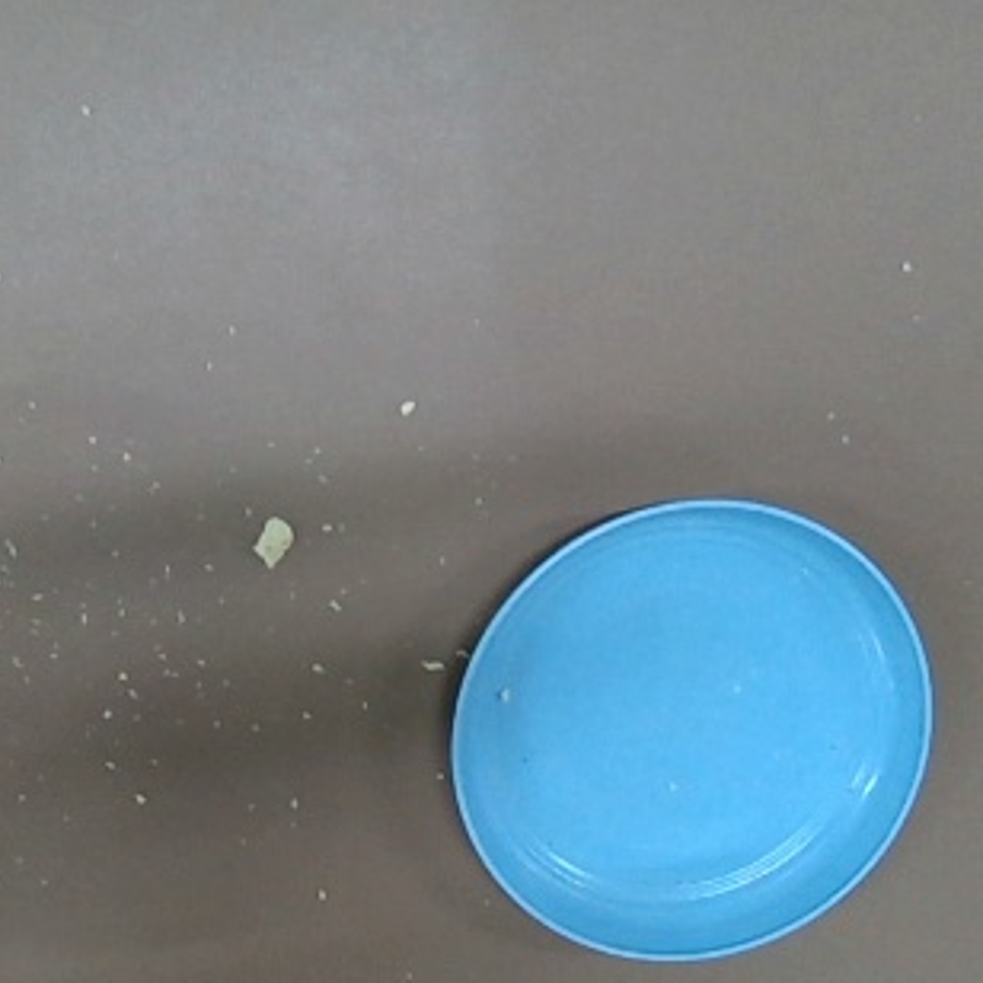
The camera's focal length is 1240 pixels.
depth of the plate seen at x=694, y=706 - 0.52 metres
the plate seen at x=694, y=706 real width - 0.20 metres
